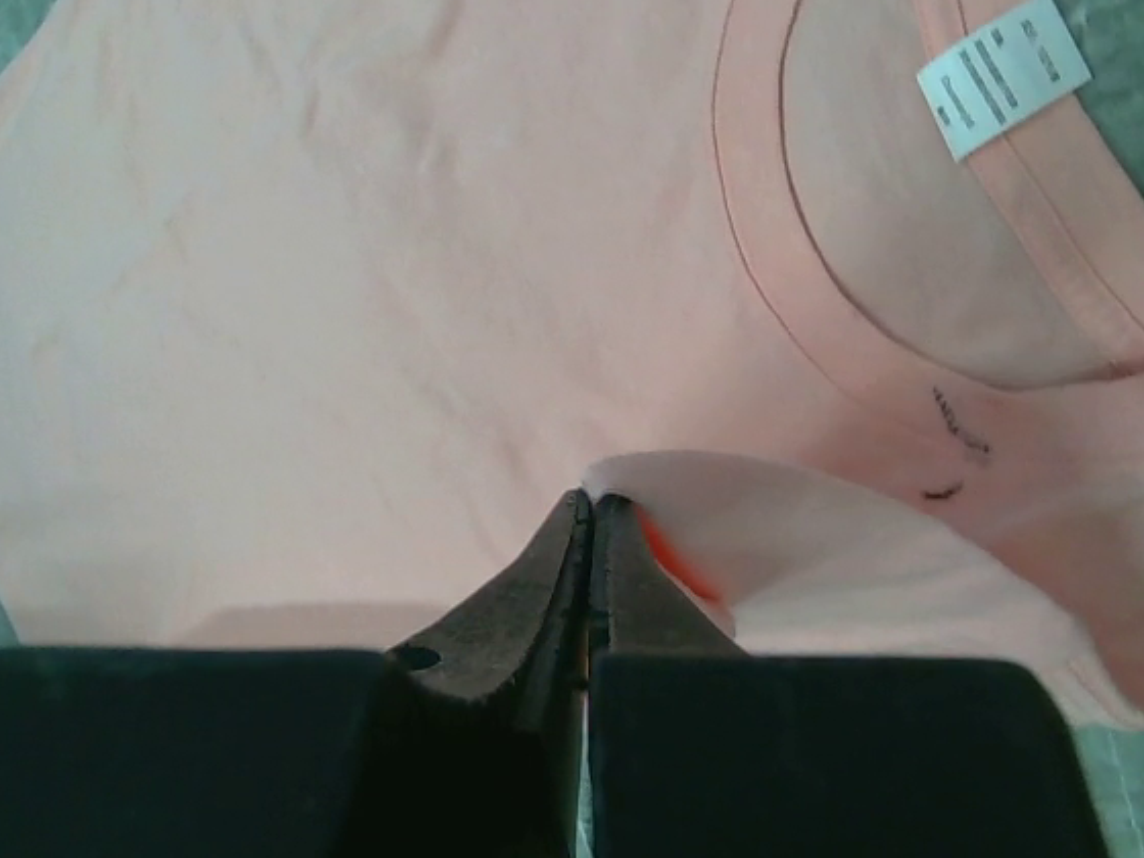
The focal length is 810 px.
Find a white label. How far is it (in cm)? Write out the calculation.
Location: (1002, 74)
Endpoints: (975, 31), (1027, 117)
Span in pixels = sqrt((1027 - 975)^2 + (117 - 31)^2) = 100 px
Actual span ≈ 2.5 cm
Depth = focal length * actual span / span in pixels = 810 * 2.5 / 100 = 20.2 cm
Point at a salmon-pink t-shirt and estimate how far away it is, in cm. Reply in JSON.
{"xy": [366, 231], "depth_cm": 31.2}
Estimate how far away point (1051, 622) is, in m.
0.209
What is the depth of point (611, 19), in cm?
24.6
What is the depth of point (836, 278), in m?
0.235
